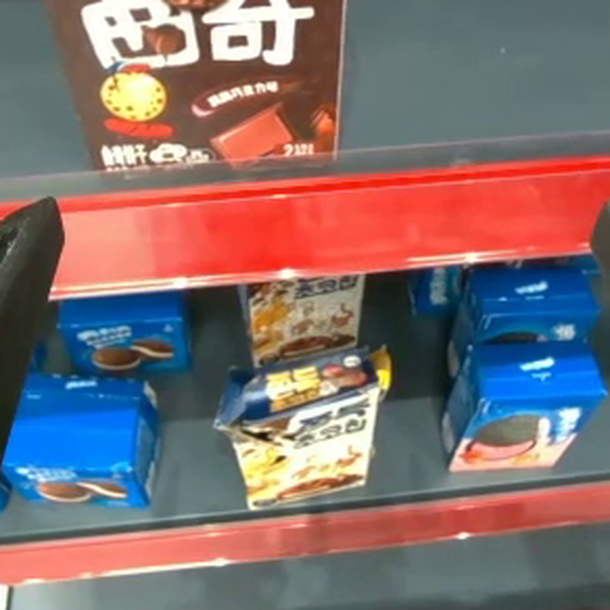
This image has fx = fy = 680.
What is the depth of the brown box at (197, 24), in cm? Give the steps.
Real span ≈ 9.0 cm
Opposite edges: (53, 24), (345, 24)
Span in pixels = 345 - 53 = 292 px
Depth = focal length · real span / span in pixels = 680 · 9.0 / 292 = 21.0 cm
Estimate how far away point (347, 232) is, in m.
0.269
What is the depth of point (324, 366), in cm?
50.1
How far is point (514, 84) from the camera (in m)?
0.286
